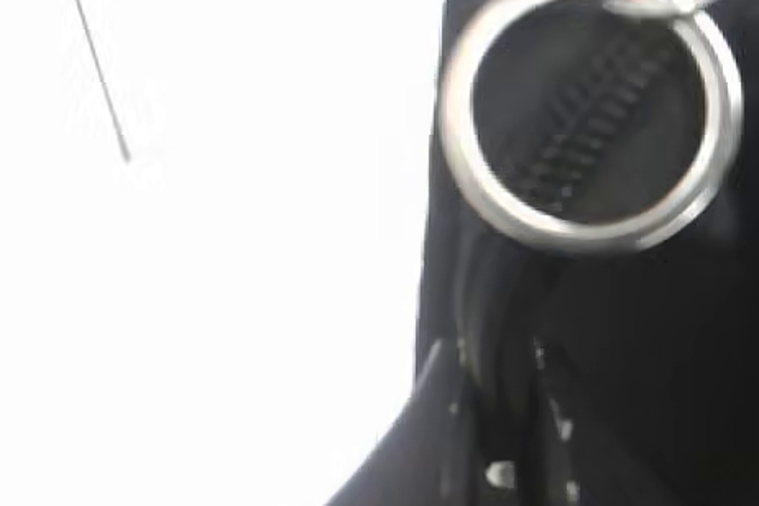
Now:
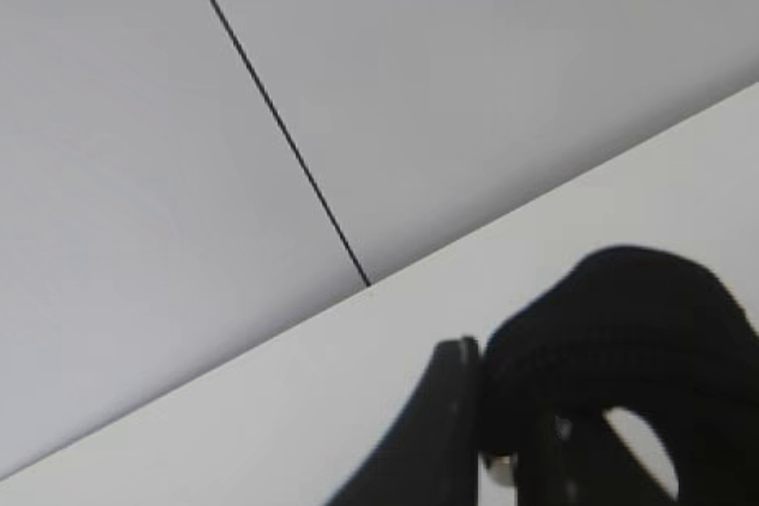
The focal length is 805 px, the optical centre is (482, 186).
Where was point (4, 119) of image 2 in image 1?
out of view
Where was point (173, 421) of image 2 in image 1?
out of view
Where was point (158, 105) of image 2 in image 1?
out of view
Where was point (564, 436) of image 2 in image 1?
on the gripper
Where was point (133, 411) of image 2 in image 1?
out of view
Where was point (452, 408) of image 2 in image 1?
on the gripper
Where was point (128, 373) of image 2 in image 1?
out of view
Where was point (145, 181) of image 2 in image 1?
out of view
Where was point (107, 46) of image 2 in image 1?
out of view
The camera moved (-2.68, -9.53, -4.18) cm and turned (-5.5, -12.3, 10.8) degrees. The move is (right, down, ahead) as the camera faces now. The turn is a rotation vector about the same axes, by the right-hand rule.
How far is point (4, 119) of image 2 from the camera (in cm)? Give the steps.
In image 1: out of view, so can't triangulate
Estimated depth: about 38.5 cm
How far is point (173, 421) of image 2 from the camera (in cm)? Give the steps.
In image 1: out of view, so can't triangulate
Estimated depth: about 46.7 cm
